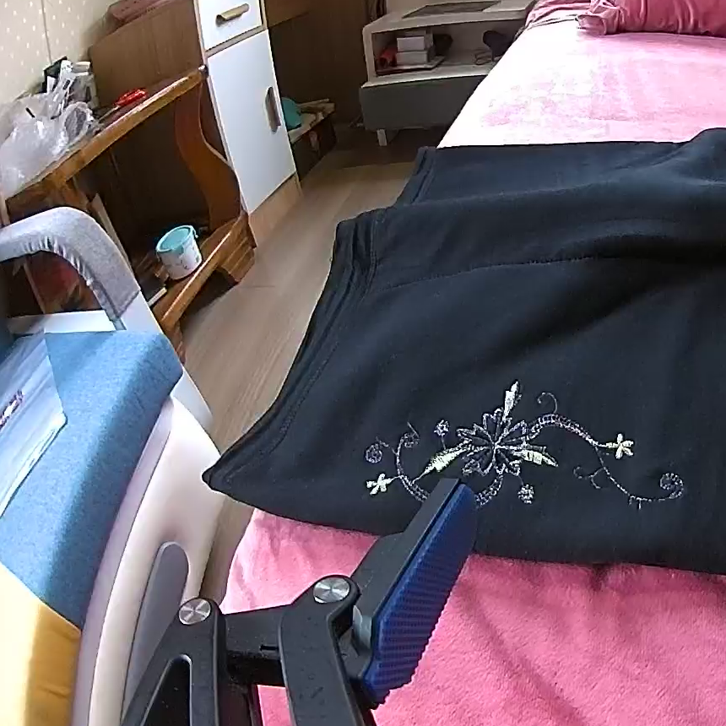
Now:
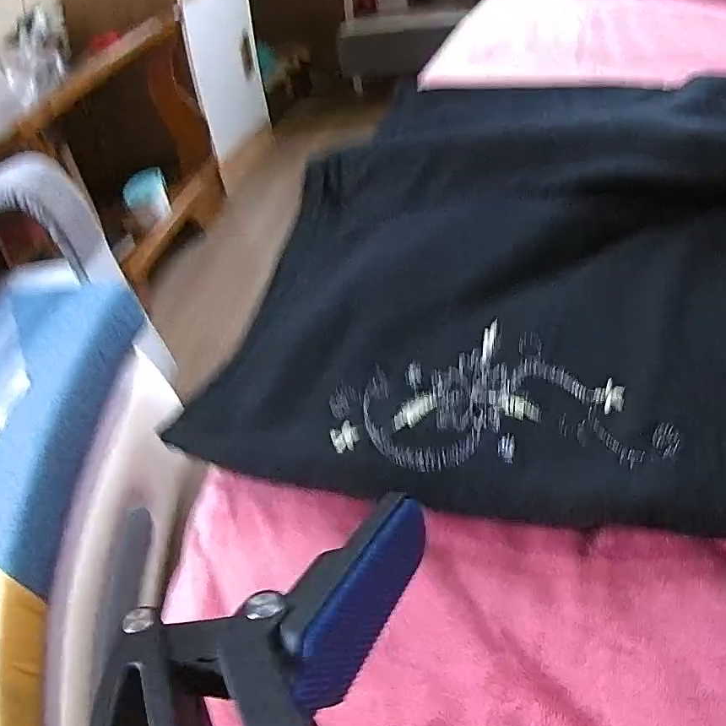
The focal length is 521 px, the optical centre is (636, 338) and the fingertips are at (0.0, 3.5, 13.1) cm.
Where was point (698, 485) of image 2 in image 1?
[703, 526]
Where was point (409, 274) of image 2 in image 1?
[436, 338]
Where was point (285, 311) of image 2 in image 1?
[319, 371]
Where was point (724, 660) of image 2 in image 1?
[724, 685]
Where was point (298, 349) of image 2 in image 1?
[332, 407]
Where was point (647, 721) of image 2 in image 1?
out of view
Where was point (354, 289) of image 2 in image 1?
[383, 351]
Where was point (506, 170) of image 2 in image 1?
[524, 235]
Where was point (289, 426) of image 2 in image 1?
[326, 476]
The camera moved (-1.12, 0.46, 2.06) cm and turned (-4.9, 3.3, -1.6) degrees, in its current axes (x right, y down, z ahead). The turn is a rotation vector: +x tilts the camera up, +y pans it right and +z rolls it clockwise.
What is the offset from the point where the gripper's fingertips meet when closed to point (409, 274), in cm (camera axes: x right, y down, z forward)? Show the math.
In image 1: (436, 338)
Lens distortion: too large to triangulate
Depth ≈ 24.3 cm
Right of the camera ≈ -11.4 cm
Down from the camera ≈ -3.2 cm
From the fingertips = (right, down, depth) − fingertips = (-11.4, -3.2, 24.3) − (0.0, 3.5, 13.1) = (-11.4, -6.7, 11.2) cm
Is that point where the fingertips would close? no
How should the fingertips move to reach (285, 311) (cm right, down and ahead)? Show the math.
In image 1: (319, 371)
Lens distortion: too large to triangulate
Depth ≈ 21.3 cm
Right of the camera ≈ -17.1 cm
Down from the camera ≈ -1.4 cm
From the fingertips = (right, down, depth) − fingertips = (-17.1, -1.4, 21.3) − (0.0, 3.5, 13.1) = (-17.1, -4.9, 8.2) cm
Is that point where the fingertips would close? no
